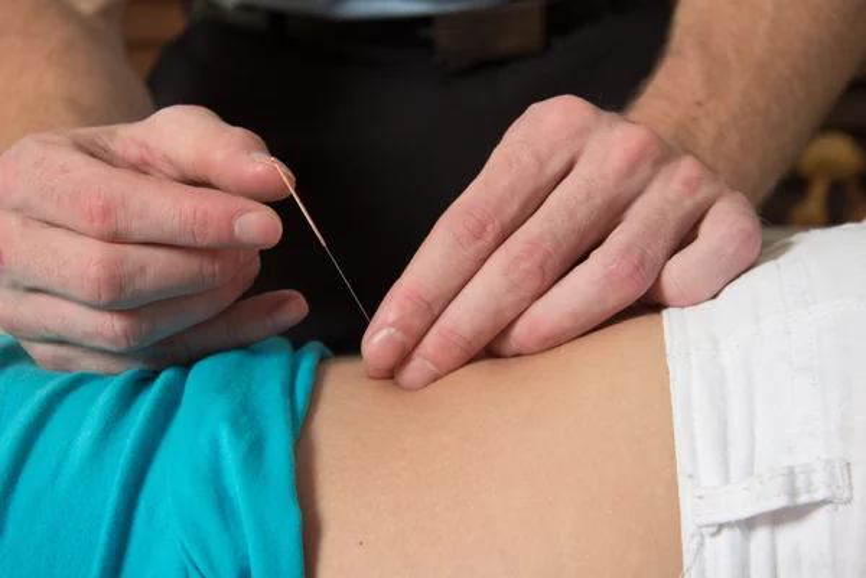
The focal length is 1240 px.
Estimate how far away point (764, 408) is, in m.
0.434
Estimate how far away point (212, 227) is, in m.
0.455
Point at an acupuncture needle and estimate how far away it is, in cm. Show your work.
Location: (315, 229)
Edges: (272, 156), (368, 322)
Size in pixels = sqrt((368 - 272)**2 + (322 - 156)**2) = 192 px
Actual size ~ 7.2 cm
Depth = focal length * actual size / size in pixels = 1240 * 7.2 / 192 = 46.5 cm
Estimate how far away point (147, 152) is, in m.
0.491
